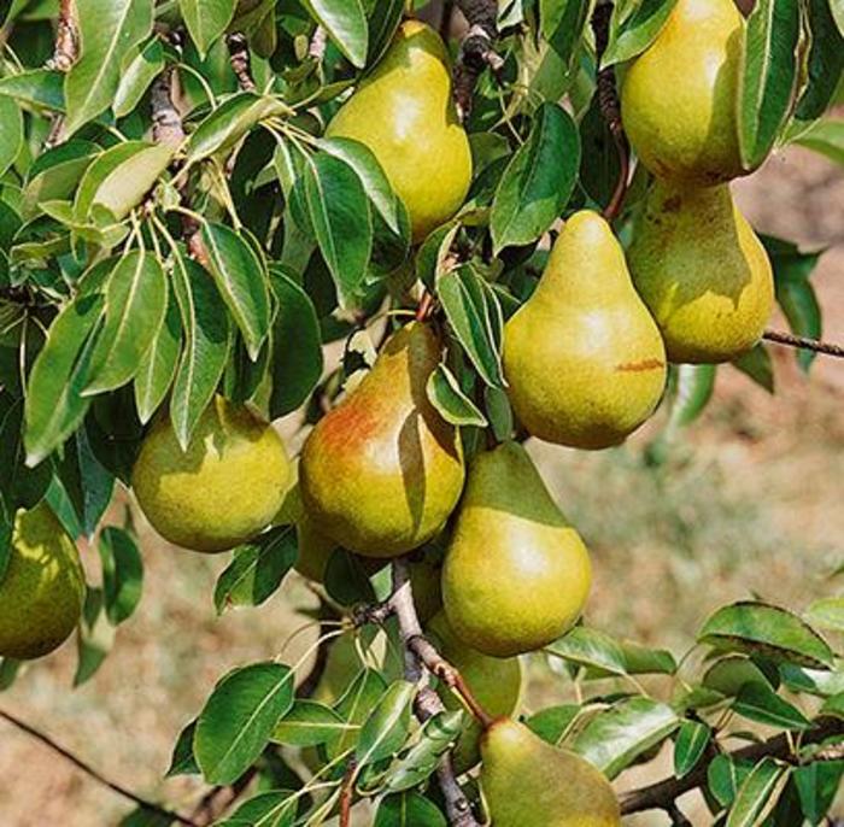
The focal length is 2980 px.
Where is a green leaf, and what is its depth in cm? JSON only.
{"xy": [197, 345], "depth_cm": 119.5}
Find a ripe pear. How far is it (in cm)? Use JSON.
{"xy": [584, 345], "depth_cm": 125.1}
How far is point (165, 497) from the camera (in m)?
1.260
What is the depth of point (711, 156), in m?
1.215
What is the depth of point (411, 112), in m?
1.284
